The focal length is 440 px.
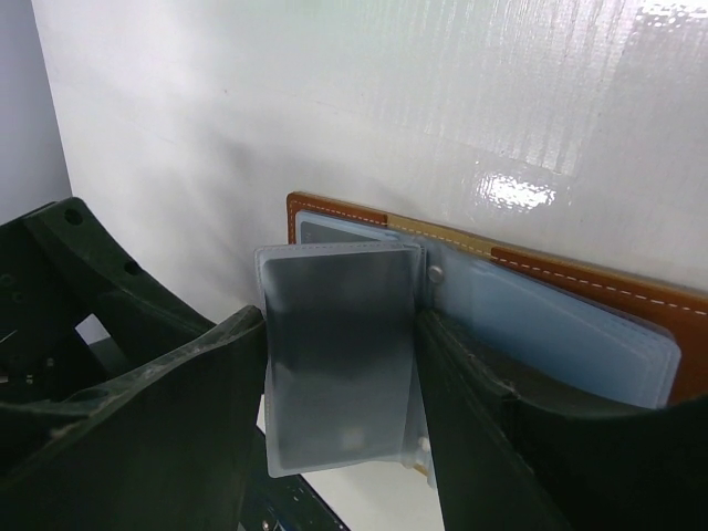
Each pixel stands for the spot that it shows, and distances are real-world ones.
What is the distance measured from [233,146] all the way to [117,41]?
0.497 feet

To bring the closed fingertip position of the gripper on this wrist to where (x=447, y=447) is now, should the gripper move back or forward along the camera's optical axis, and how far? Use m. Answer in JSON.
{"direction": "back", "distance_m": 0.043}

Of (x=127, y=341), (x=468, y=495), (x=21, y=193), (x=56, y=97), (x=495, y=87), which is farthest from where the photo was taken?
(x=21, y=193)

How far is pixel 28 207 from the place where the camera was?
0.538m

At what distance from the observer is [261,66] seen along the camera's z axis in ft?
0.604

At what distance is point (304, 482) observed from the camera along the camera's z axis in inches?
10.36

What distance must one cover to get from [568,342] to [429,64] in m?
0.087

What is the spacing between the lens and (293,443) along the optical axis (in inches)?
5.97

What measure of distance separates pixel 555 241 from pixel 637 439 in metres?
0.080

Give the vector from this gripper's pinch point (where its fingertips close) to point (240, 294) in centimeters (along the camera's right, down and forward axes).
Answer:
(-6.2, 0.0, 10.5)

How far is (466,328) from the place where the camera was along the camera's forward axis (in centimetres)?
13.4

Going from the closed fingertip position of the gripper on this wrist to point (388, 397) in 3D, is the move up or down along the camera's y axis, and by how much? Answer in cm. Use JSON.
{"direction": "down", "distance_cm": 2.8}

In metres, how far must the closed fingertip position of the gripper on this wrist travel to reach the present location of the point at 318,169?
0.062

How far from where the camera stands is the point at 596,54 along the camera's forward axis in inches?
3.79

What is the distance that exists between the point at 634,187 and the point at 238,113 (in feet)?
0.555

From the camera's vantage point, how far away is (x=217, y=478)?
91 millimetres

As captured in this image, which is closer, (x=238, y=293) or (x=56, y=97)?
(x=238, y=293)

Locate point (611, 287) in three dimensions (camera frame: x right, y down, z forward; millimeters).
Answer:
(63, 6, 105)

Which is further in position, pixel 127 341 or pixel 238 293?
pixel 238 293

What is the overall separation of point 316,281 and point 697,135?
0.326 feet

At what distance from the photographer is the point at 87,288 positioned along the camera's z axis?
183mm

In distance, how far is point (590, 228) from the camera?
107 millimetres

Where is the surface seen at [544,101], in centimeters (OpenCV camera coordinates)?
(4.8, -4.0, 10.7)

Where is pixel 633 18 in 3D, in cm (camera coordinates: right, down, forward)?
(5.9, -5.1, 9.0)

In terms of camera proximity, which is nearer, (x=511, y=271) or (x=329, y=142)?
(x=511, y=271)

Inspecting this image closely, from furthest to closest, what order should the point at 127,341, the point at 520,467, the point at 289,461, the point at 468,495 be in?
the point at 127,341 → the point at 289,461 → the point at 468,495 → the point at 520,467
